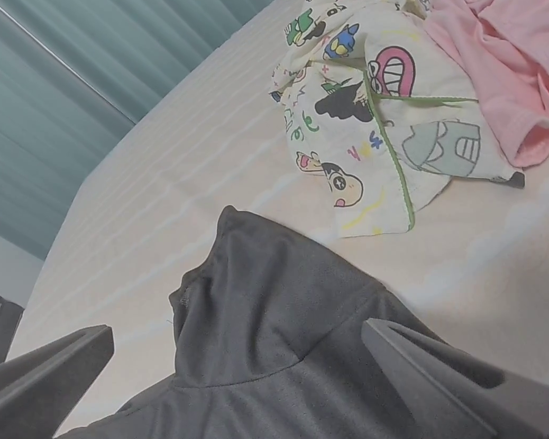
[INFO] depth of pixel (333, 305): 16.3cm
[INFO] depth at pixel (163, 292): 28.7cm
[INFO] pixel (359, 106) depth value: 18.1cm
